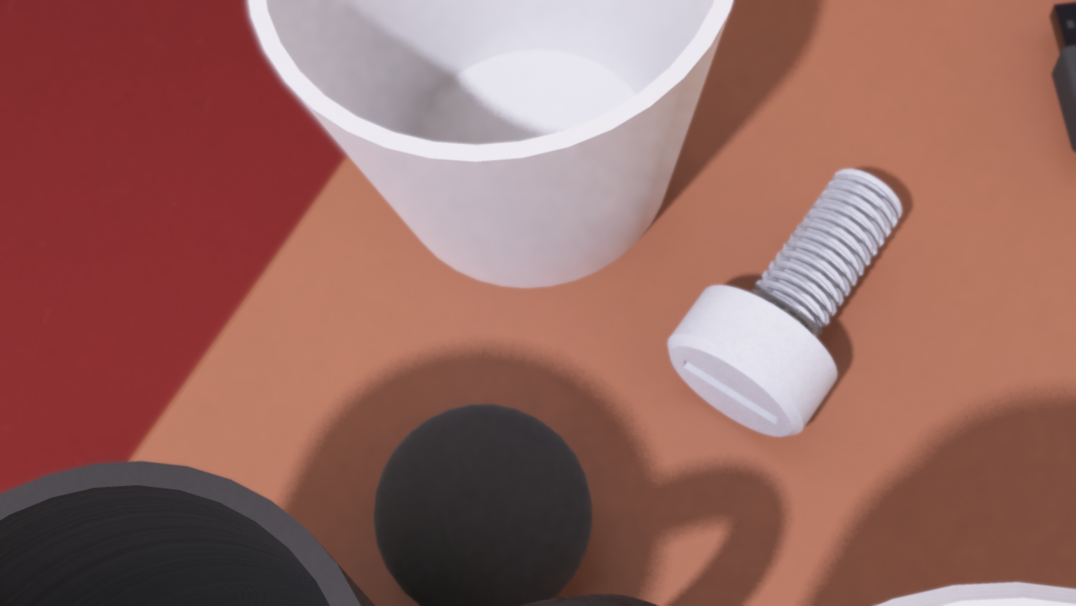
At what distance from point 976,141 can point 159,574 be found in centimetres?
19.3

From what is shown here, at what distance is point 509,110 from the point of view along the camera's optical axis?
315mm

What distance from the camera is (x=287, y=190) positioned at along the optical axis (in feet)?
4.240

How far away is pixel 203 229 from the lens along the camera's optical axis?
4.211 ft

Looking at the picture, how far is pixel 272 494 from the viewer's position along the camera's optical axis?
287 mm

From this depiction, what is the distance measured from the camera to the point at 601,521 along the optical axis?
0.916ft

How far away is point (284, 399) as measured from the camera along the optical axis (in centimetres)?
29.6

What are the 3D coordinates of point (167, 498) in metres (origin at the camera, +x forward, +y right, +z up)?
(0.175, -0.045, -0.024)

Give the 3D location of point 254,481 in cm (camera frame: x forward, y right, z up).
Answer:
(28.9, -5.7, -3.6)

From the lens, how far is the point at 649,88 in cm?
23.0

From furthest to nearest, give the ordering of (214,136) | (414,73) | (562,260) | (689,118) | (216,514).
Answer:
1. (214,136)
2. (414,73)
3. (562,260)
4. (689,118)
5. (216,514)

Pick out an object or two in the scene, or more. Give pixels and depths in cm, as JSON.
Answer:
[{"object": "cup", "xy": [504, 96], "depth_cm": 31.6}, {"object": "bolt", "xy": [775, 327], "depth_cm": 26.0}]

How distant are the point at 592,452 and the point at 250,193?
1053 mm

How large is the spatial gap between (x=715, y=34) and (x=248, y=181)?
1.108 metres

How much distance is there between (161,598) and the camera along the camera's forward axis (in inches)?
8.47

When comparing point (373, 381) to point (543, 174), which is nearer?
point (543, 174)

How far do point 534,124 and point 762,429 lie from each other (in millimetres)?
85

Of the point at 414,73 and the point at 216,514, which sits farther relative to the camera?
the point at 414,73
